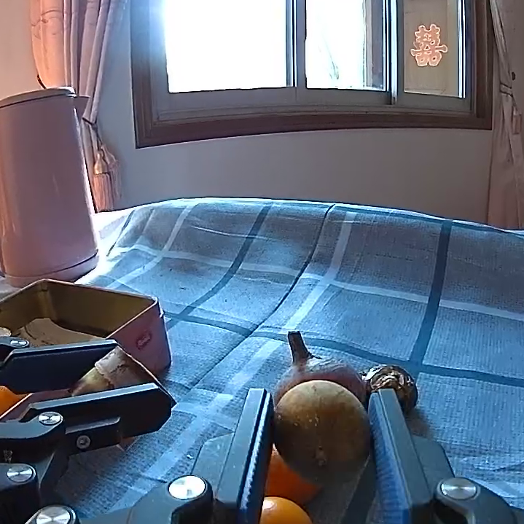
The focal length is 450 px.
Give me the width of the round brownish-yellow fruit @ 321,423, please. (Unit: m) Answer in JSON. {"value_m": 0.024}
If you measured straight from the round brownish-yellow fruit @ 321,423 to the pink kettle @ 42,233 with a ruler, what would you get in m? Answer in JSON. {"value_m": 0.479}
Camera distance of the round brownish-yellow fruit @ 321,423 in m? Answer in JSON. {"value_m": 0.107}
